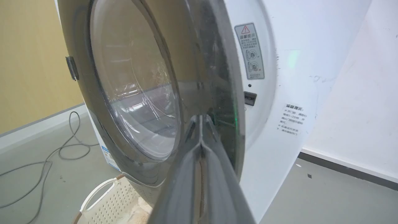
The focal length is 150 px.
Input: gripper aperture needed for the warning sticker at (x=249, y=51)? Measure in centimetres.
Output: 2.5 cm
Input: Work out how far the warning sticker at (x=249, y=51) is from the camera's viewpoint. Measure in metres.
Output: 0.223 m
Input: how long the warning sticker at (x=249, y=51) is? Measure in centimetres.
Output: 8.2 cm
